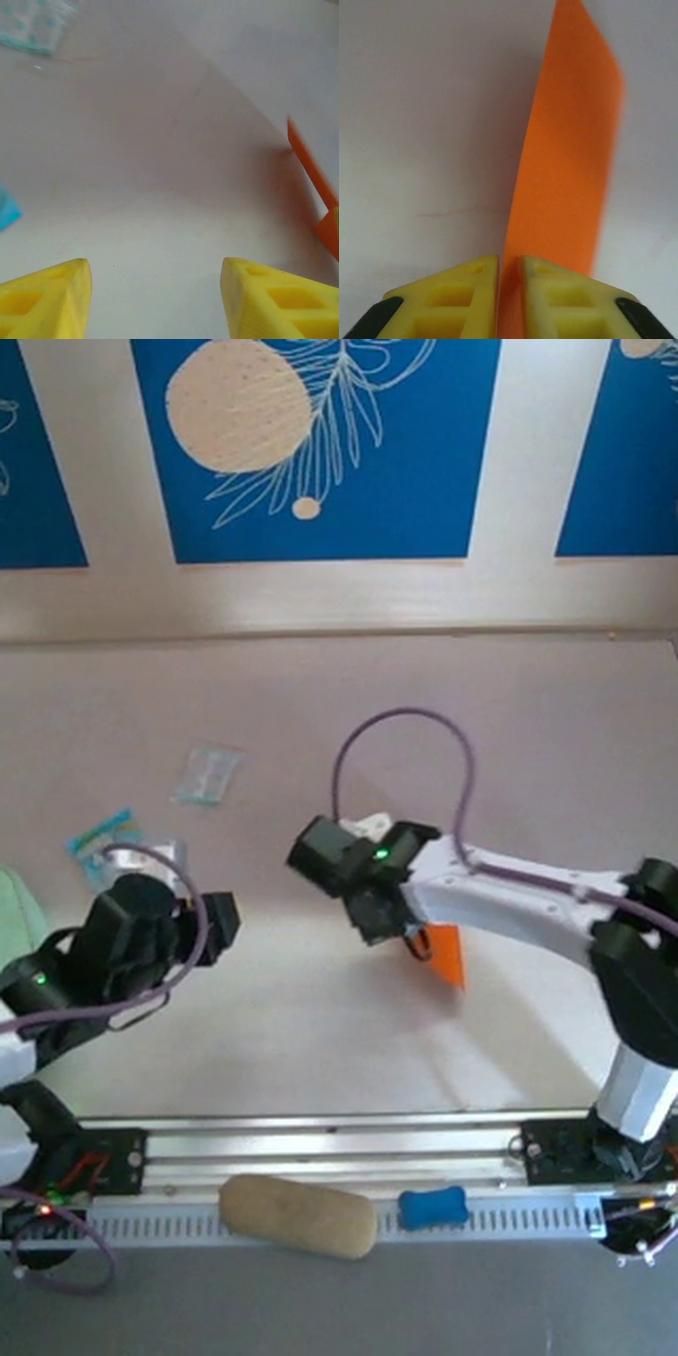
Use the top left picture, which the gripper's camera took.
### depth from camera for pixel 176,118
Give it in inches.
about 12.1 inches

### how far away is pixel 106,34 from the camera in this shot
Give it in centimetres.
about 31.3 centimetres

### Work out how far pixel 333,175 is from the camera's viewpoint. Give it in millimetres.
about 390 millimetres

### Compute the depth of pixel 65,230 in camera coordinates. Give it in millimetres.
about 213 millimetres

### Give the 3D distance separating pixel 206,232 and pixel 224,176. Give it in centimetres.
about 6.8 centimetres

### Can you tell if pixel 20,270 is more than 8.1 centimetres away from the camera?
yes

